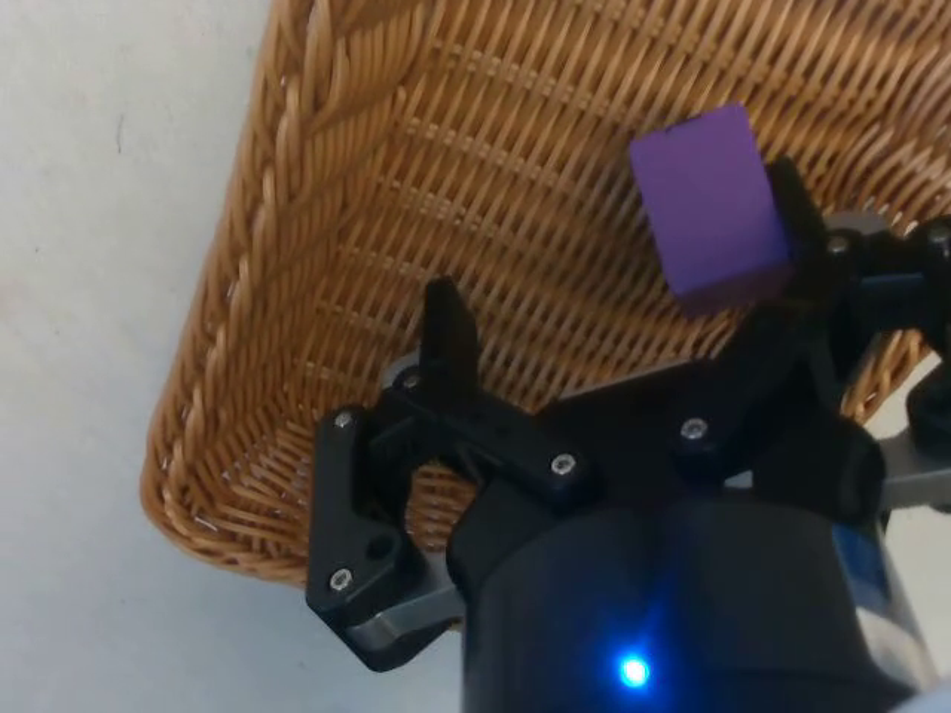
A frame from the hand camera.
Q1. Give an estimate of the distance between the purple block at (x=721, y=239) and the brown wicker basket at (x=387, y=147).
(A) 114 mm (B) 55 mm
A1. (A)

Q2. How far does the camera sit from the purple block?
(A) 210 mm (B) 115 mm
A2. (A)

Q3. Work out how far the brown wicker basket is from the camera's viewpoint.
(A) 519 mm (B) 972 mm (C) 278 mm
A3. (C)

